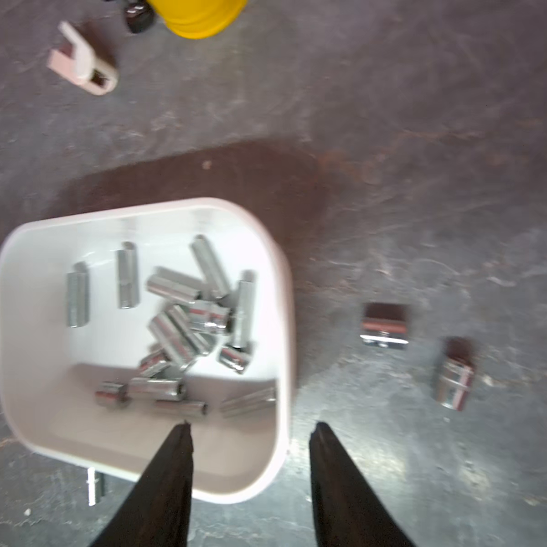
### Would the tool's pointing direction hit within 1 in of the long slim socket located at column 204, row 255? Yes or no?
no

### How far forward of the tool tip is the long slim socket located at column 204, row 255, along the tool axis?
Roughly 6.1 in.

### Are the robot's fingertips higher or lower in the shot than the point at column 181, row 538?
Higher.

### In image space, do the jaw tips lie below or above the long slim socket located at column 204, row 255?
Below.

